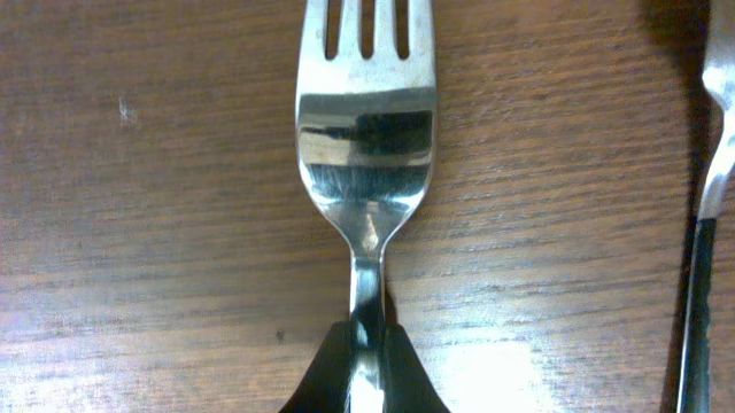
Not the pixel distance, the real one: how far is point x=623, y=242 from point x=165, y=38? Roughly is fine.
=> approx. 12 cm
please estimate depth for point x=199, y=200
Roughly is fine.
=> approx. 9 cm
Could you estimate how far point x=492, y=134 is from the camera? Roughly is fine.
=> approx. 9 cm
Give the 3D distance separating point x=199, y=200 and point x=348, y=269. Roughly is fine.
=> approx. 4 cm
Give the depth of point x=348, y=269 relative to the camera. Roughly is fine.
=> approx. 9 cm
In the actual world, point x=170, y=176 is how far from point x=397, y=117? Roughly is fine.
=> approx. 6 cm
